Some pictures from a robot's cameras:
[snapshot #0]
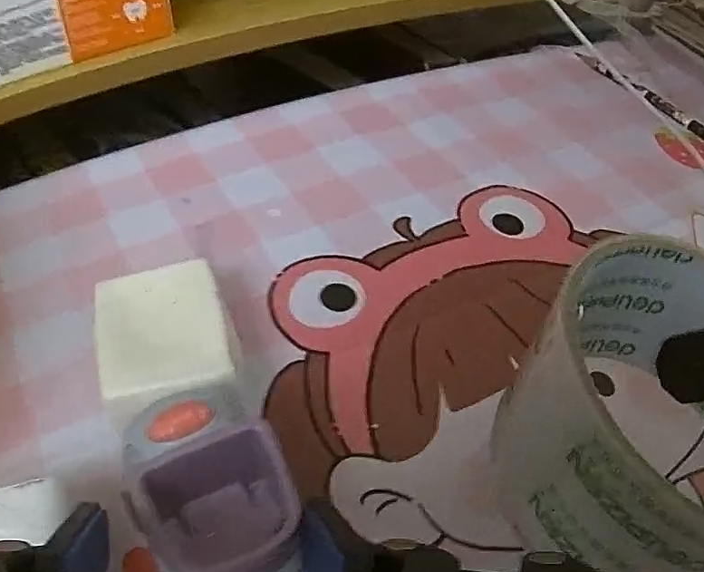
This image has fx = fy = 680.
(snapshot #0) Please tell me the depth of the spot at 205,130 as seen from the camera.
about 0.334 m
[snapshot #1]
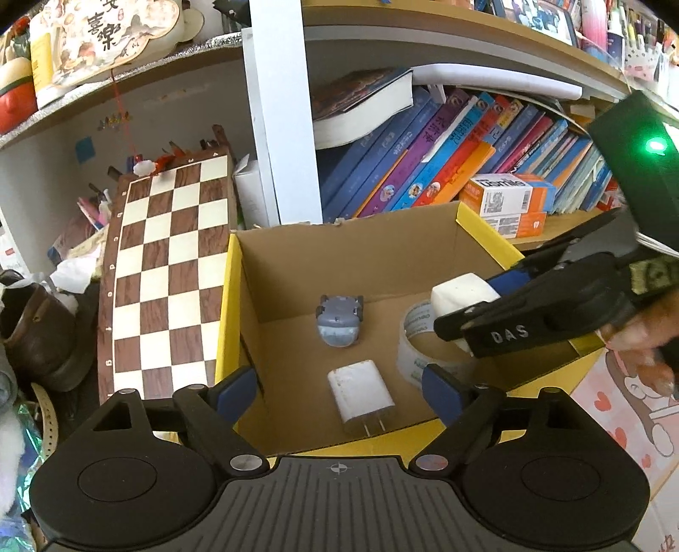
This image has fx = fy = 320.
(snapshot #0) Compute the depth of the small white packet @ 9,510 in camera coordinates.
about 0.153 m
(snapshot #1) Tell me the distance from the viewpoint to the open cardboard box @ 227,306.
about 0.200 m
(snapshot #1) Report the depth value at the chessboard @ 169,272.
about 0.256 m
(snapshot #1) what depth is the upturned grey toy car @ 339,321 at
about 0.279 m
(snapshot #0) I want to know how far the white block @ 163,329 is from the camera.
about 0.200 m
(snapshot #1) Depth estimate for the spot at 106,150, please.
about 0.416 m
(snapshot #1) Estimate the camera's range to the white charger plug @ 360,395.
about 0.243 m
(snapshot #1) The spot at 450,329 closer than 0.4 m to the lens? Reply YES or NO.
YES
